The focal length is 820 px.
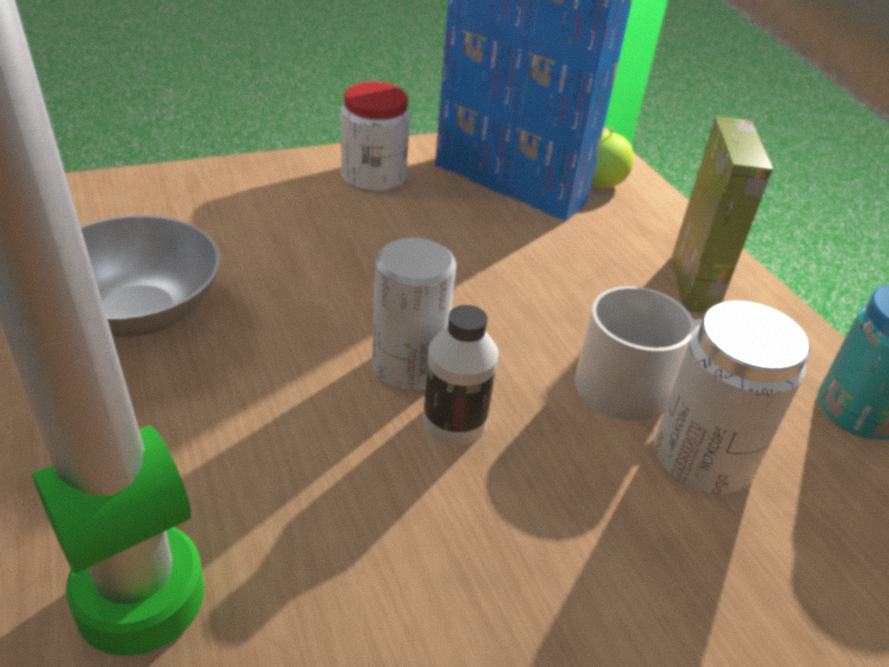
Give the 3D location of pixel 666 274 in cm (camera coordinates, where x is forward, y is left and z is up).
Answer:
(89.5, -24.2, 6.4)

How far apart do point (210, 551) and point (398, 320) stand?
227 millimetres

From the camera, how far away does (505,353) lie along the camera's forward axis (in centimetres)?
77.3

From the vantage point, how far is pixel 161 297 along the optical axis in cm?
78.8

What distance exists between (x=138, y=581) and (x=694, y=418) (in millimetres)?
405

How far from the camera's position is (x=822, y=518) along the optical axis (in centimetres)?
65.2

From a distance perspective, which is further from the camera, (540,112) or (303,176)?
(303,176)

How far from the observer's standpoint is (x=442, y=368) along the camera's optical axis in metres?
0.632

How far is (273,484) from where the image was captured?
24.90 inches

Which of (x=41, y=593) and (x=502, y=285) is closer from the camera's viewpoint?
(x=41, y=593)

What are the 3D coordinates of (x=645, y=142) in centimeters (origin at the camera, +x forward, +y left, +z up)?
(301.7, -73.8, 70.0)

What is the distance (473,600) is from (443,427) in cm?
14.9

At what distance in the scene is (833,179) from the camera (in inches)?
114.84

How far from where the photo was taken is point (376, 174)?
0.957 m

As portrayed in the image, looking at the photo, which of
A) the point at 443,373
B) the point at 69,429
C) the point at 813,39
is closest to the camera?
the point at 813,39

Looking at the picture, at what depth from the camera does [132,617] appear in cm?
50.1

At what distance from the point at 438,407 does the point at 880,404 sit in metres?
0.374
